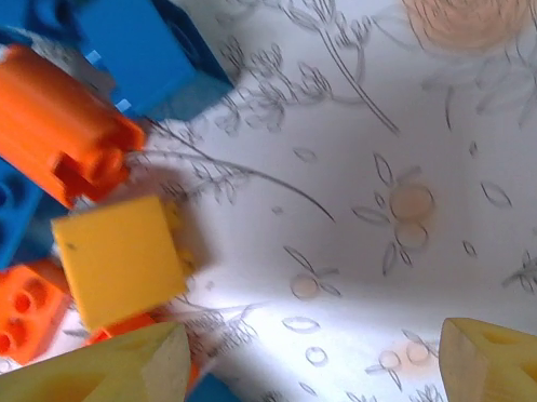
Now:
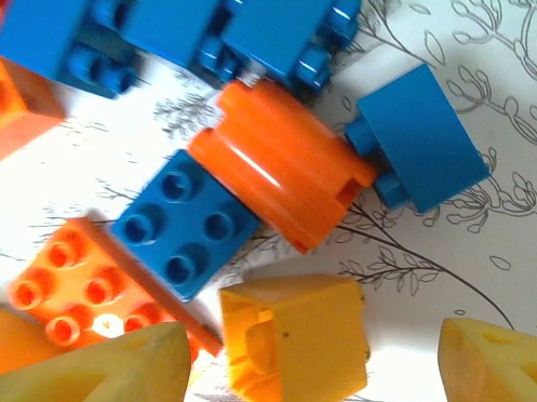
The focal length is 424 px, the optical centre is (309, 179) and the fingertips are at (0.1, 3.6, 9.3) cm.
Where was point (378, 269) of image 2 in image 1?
[195, 184]
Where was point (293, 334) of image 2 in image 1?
[82, 248]
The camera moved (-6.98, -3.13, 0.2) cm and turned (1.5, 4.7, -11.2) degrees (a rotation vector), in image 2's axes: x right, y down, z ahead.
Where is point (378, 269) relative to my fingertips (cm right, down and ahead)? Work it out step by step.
Match in image 1: (195, 184)
Lens distortion: small
Without the rotation = (195, 184) rotated by (-1.5, -4.7, 11.2) degrees = (157, 169)
Parallax in x = 157 - 378 = -221 px
Pixels from centre = 157 - 309 = -152 px
Depth = (focal length * move right - pixels from centre * move ahead) / parallax = (424 * (-6.98) - (-152) * 0.2) / (-221) = (-2959.52 - (-30.4)) / (-221) = -2929.12 / (-221) = 13.3 cm
Right of the camera = (x - centre x) * depth / focal length = (378 - 309) * 13.3 / 424 = 2.2 cm
Down from the camera = (y - centre y) * depth / focal length = (269 - 179) * 13.3 / 424 = 2.8 cm
From the fingertips = (right, down, depth) - fingertips = (2.2, 2.8, 13.3) - (0.1, 3.6, 9.3) = (2.1, -0.8, 4.0) cm
Between the fingers? no
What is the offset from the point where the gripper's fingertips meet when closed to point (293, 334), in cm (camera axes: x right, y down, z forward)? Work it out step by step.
Match in image 1: (82, 248)
Lens distortion: small
Without the rotation = (82, 248) rotated by (-1.5, -4.7, 11.2) degrees = (23, 212)
Parallax in x = 23 - 293 = -270 px
Pixels from centre = 23 - 309 = -286 px
Depth = (focal length * move right - pixels from centre * move ahead) / parallax = (424 * (-6.98) - (-286) * 0.2) / (-270) = (-2959.52 - (-57.2)) / (-270) = -2902.32 / (-270) = 10.7 cm
Right of the camera = (x - centre x) * depth / focal length = (293 - 309) * 10.7 / 424 = -0.4 cm
Down from the camera = (y - centre y) * depth / focal length = (334 - 179) * 10.7 / 424 = 3.9 cm
From the fingertips = (right, down, depth) - fingertips = (-0.4, 3.9, 10.7) - (0.1, 3.6, 9.3) = (-0.5, 0.3, 1.4) cm
Between the fingers? maybe
